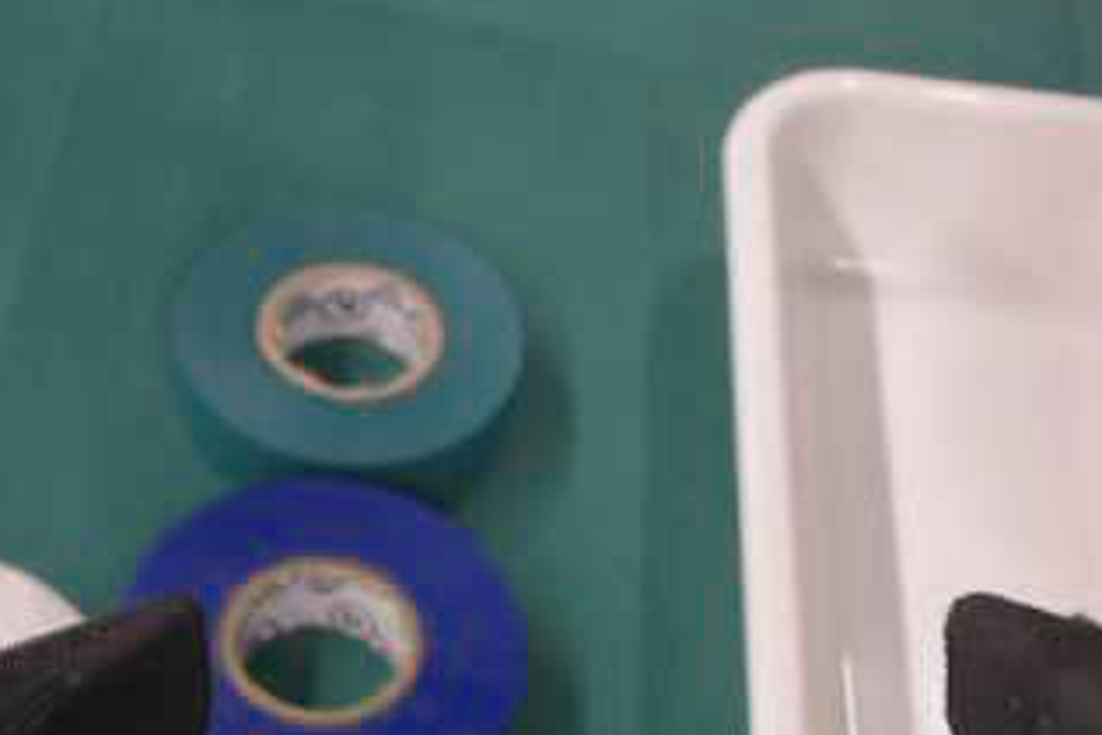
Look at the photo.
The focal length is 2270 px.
From where the picture was taken, the teal roll near (302,302) is about 18.1 inches away.
The teal roll near (302,302) is approximately 2.7 inches in width.
